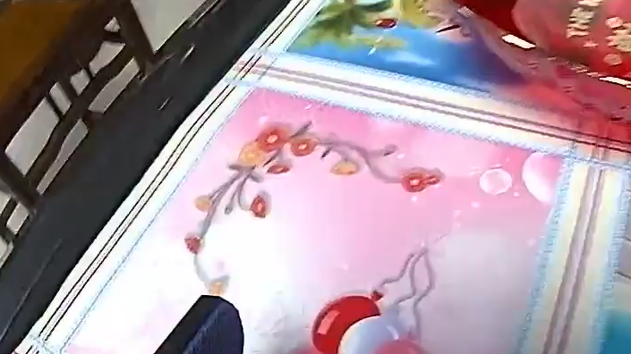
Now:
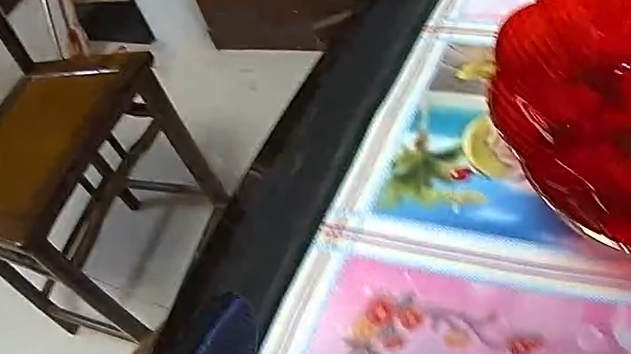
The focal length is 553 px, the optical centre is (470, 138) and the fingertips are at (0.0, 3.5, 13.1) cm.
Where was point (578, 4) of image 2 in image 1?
out of view
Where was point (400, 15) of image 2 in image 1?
out of view
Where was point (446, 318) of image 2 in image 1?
[339, 148]
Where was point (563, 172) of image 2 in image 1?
[491, 22]
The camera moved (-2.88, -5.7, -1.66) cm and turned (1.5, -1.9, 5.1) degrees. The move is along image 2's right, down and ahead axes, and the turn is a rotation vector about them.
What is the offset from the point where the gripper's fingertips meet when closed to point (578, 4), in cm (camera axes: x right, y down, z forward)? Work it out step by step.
In image 1: out of view, so can't triangulate
Depth by eye ≈ 26.6 cm
Right of the camera ≈ 5.4 cm
Down from the camera ≈ -6.7 cm
From the fingertips = (right, down, depth) − fingertips = (5.4, -6.7, 26.6) − (0.0, 3.5, 13.1) = (5.4, -10.2, 13.5) cm
Would the fingertips close on that exact spot? no
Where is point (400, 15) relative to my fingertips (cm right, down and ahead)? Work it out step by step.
In image 1: out of view, so can't triangulate
Depth by eye ≈ 34.6 cm
Right of the camera ≈ -4.5 cm
Down from the camera ≈ -7.9 cm
From the fingertips = (right, down, depth) − fingertips = (-4.5, -7.9, 34.6) − (0.0, 3.5, 13.1) = (-4.5, -11.4, 21.5) cm
Would the fingertips close on that exact spot? no
